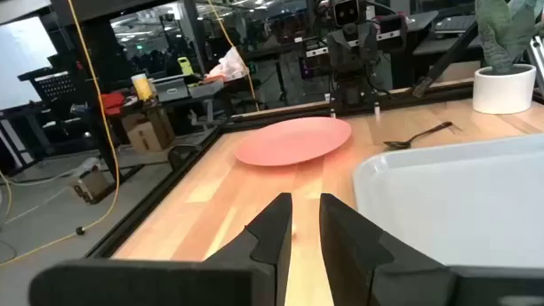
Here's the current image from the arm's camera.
**Could you estimate how far the point at (444,20) is from the camera?**
I'd estimate 1.20m.

**How much distance separates the camera from the point at (140,22)?**
It's 3.47m away.

**Need depth of the point at (365,299) from the camera.**
Around 0.06m.

**Depth of the point at (284,77) from the viewer?**
Looks like 3.65m.

**The point at (365,299) and the point at (197,132): distance?**
Estimated: 3.63m.

